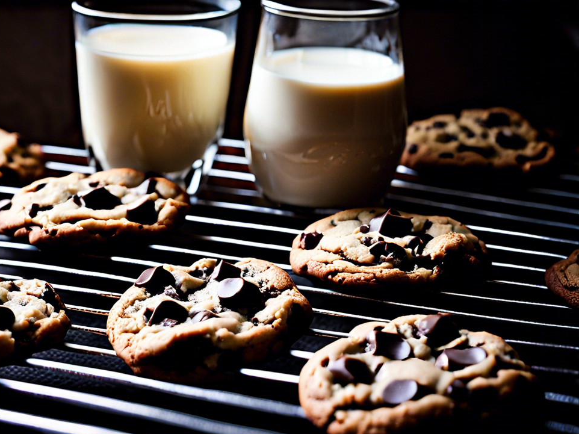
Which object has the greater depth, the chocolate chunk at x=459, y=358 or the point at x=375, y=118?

point at x=375, y=118

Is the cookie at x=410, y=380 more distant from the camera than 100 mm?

yes

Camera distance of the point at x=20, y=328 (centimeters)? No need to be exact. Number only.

34

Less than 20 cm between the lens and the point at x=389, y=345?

no

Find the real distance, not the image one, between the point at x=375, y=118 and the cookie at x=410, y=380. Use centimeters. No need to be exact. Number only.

17

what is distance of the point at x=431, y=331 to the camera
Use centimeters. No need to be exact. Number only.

32

